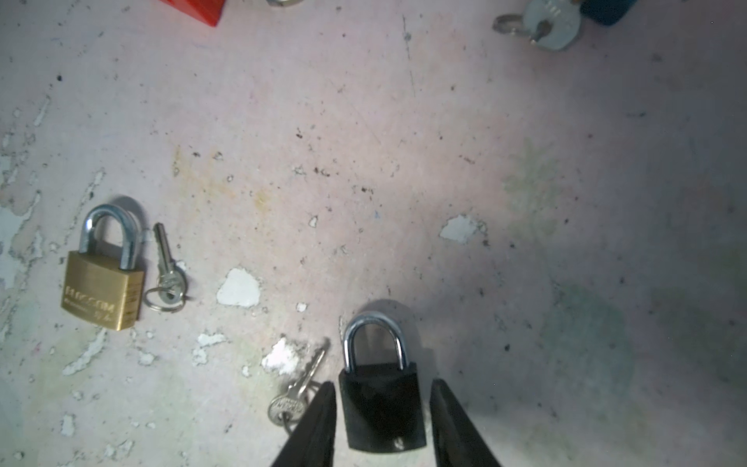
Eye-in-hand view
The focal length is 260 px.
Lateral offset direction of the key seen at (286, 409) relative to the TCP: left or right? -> Left.
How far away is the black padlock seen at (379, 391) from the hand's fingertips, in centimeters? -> 0.5 centimeters.
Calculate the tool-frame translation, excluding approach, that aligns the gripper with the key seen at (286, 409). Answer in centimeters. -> Left 4.2 centimeters, down 3.0 centimeters.
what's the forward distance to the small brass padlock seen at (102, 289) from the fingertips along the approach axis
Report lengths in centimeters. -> 3.9 centimeters.
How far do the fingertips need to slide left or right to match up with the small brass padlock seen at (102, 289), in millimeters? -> Left 126 millimeters.
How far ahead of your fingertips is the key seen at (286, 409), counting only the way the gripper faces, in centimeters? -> 1.5 centimeters.
